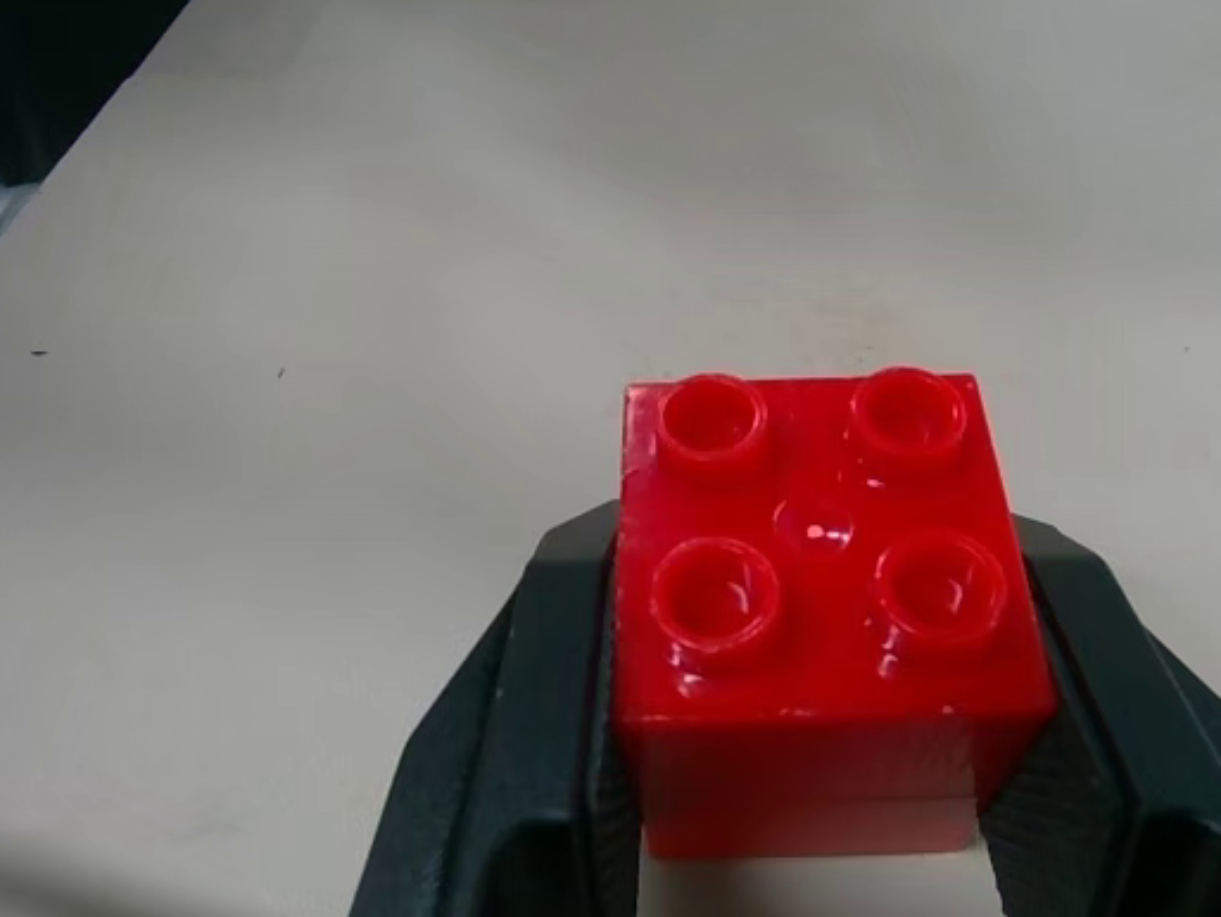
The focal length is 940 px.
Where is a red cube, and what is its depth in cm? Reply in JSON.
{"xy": [834, 682], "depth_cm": 6.6}
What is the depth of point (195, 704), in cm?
10.2
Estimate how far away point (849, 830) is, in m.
0.081
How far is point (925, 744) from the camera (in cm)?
6.8
